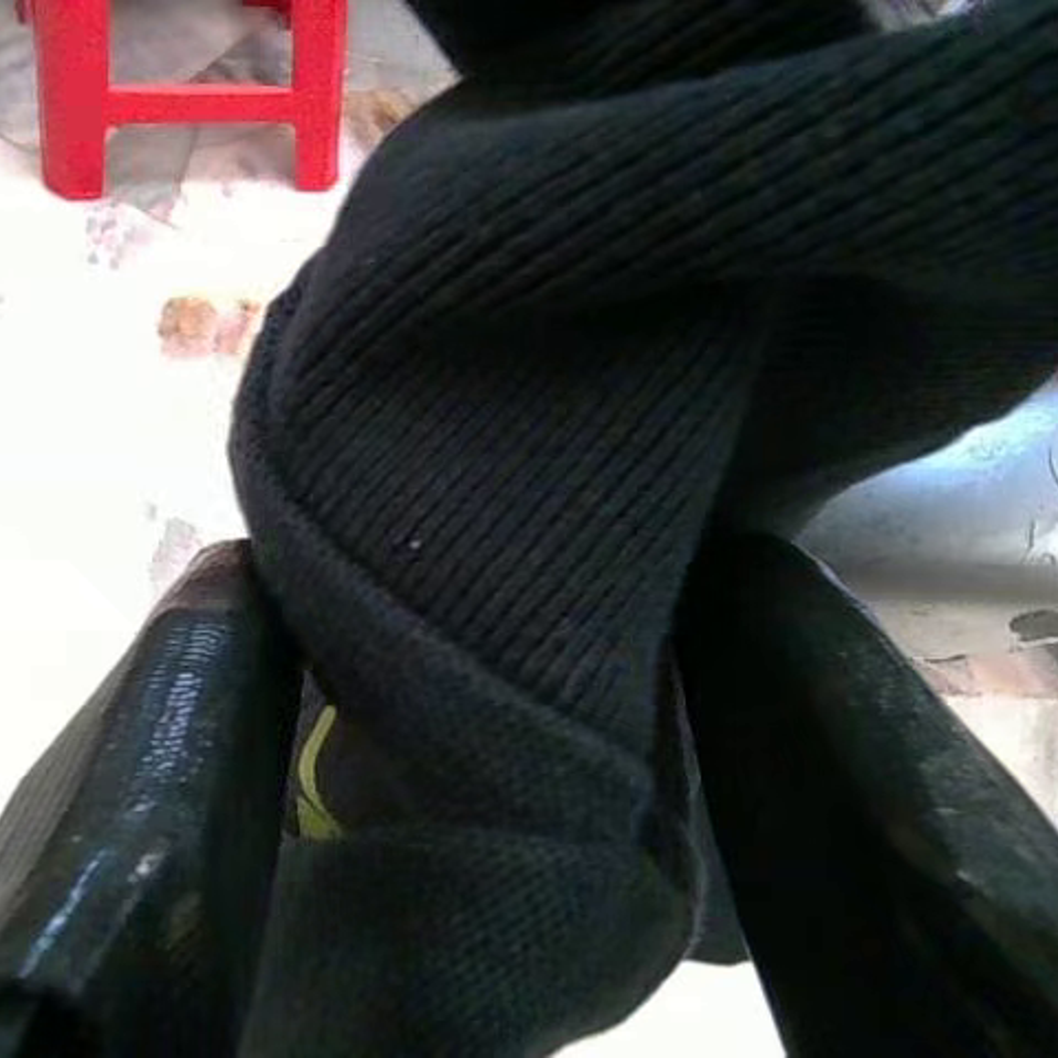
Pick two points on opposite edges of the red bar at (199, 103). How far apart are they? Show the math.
Real size ~ 19.9 cm
Edge pixels: (106, 105), (291, 102)
Size in the image = sqrt((291 - 106)**2 + (105 - 102)**2) = 185 px
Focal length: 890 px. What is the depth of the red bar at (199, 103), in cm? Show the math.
Distance = focal length * real size / size in the image = 890 * 19.9 / 185 = 95.7 cm
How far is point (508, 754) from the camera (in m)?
0.069
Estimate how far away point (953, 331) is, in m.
0.063
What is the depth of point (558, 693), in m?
0.068
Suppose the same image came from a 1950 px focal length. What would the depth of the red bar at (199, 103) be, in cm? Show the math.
Distance = focal length * real size / size in the image = 1950 * 19.9 / 185 = 209.8 cm
